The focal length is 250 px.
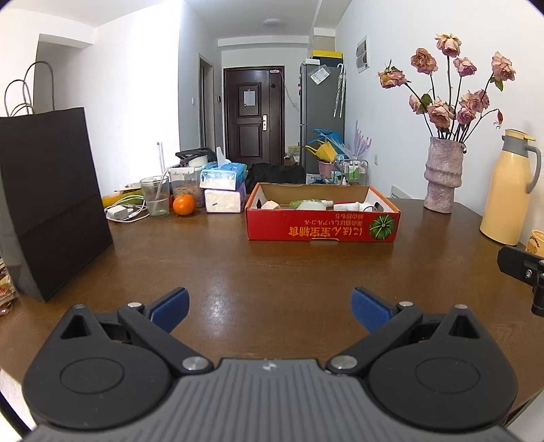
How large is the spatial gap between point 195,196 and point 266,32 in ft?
14.101

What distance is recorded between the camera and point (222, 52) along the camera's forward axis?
3.945 meters

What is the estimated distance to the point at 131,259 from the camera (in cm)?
45.4

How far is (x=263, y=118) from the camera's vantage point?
4539mm

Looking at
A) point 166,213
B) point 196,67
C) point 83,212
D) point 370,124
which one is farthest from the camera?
point 196,67

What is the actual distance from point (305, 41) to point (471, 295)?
4.828 metres

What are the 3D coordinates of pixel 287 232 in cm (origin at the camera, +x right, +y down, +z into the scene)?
(3.4, 1.1, 51.6)

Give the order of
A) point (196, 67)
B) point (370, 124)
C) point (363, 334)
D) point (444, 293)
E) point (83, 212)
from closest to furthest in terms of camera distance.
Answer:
point (363, 334), point (444, 293), point (83, 212), point (370, 124), point (196, 67)

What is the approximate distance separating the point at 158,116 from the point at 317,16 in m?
2.488

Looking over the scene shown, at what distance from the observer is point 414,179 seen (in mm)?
1341

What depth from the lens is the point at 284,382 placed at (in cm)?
5.2

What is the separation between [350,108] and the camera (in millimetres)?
2639

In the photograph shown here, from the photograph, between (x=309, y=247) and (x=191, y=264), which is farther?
(x=309, y=247)

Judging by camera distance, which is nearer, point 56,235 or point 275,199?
point 56,235

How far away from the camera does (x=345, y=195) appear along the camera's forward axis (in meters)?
0.701

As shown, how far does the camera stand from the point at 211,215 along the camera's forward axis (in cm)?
66.6

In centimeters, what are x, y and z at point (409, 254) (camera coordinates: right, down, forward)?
(28.2, 5.5, 46.3)

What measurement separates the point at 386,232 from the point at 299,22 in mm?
4052

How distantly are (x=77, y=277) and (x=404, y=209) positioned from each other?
87.6 centimetres

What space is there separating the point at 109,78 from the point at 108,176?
1.308 meters

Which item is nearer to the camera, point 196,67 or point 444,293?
point 444,293

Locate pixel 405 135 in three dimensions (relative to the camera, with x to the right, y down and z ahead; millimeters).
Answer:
(870, -592, 1409)

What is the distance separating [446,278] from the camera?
376 mm
